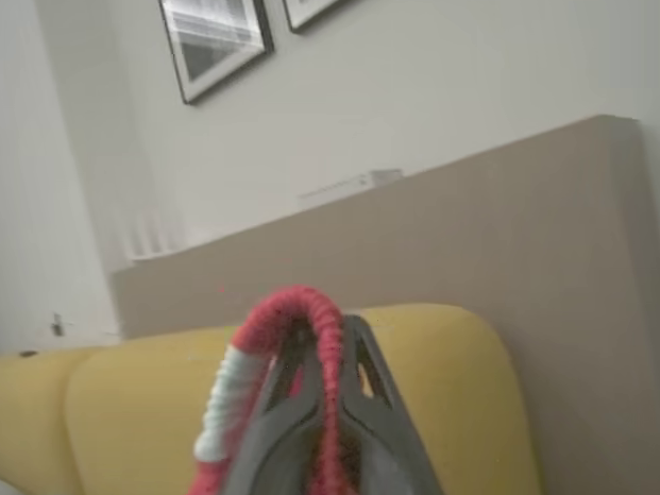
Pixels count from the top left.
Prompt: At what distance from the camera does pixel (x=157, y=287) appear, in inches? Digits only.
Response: 60.1

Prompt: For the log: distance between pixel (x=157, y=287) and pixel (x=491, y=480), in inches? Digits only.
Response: 44.3

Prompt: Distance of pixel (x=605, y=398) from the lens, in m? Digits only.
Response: 0.759

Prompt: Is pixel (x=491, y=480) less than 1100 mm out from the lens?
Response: yes

